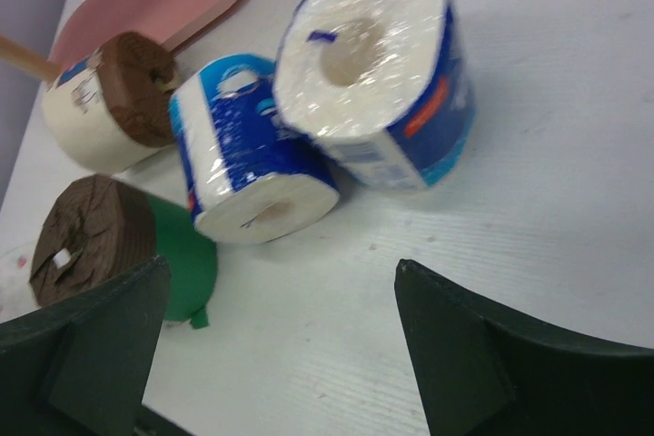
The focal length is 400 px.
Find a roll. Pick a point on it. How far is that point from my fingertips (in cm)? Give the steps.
Where the fingertips would meet: at (281, 266), depth ≈ 14.9 cm
Roll: at (259, 179), depth ≈ 24.6 cm
Ahead = object depth − fingertip depth = 24.6 − 14.9 = 9.7 cm
Right of the fingertips ≈ -1.6 cm
Down from the fingertips ≈ -4.2 cm
Straight-line distance = √(ahead² + right² + down²) = √(9.7² + (-1.6)² + (-4.2)²) = 10.7 cm
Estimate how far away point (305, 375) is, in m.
0.306
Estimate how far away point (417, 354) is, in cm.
12.4
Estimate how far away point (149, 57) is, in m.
0.399
